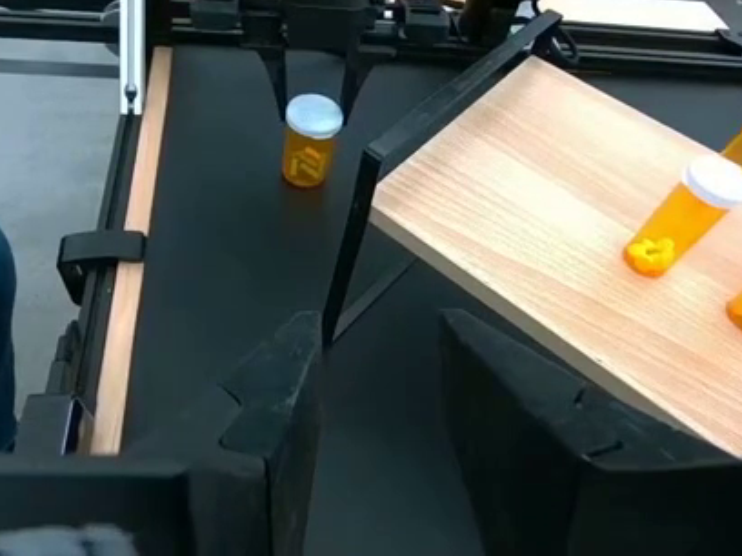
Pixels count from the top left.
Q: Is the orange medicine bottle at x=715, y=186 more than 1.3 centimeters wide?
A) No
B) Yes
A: B) Yes
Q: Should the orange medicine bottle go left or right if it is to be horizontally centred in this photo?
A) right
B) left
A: B) left
